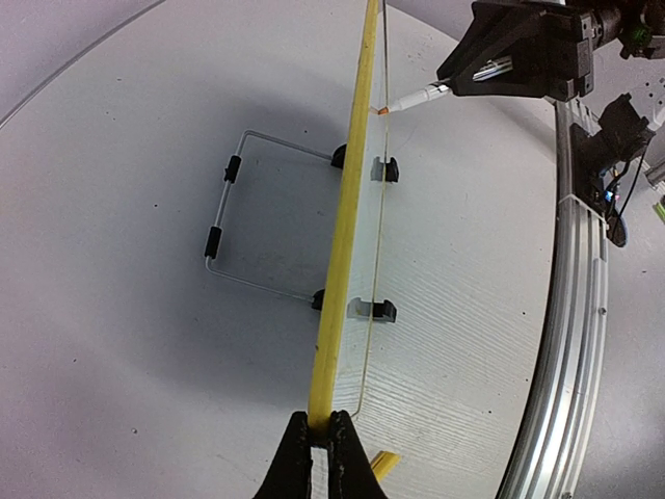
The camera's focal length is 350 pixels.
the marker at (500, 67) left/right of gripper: right
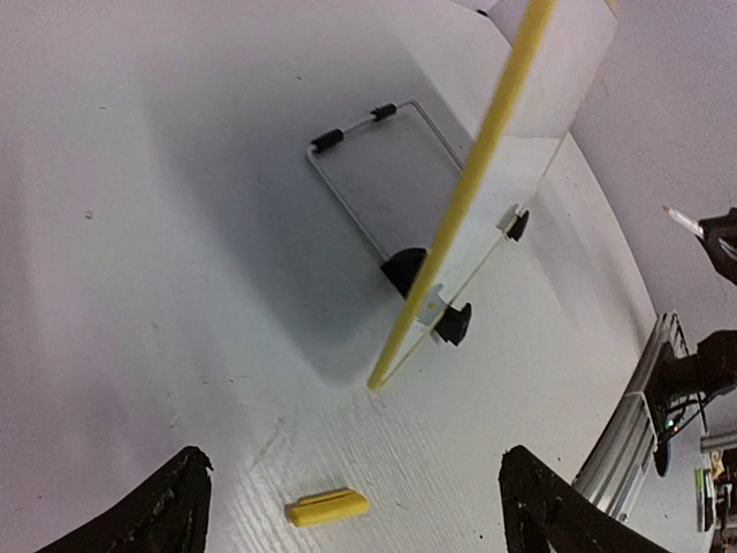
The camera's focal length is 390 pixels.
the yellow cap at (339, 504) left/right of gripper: left
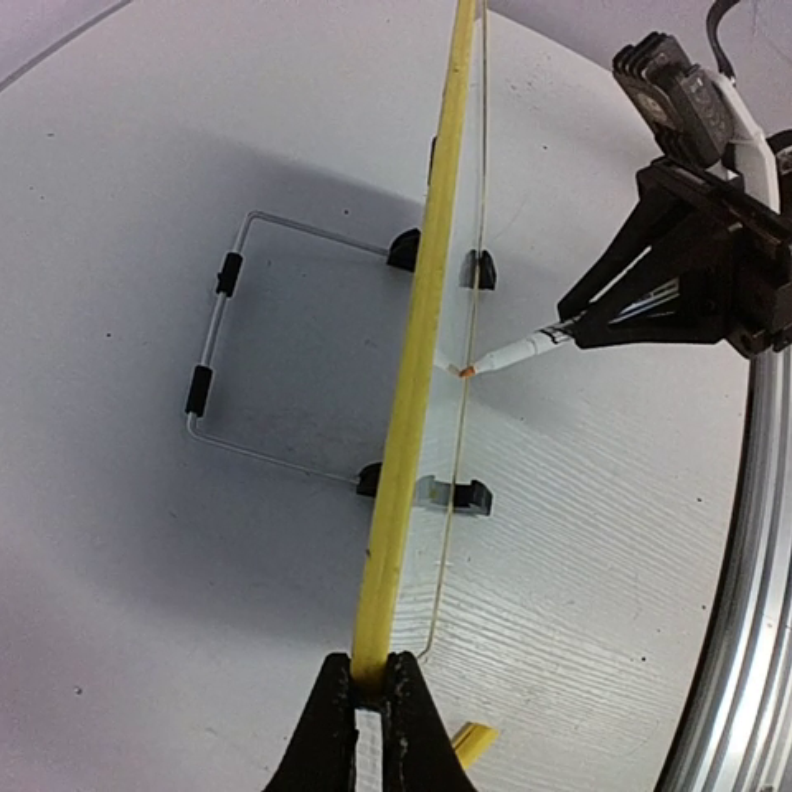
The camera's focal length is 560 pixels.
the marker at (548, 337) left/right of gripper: right
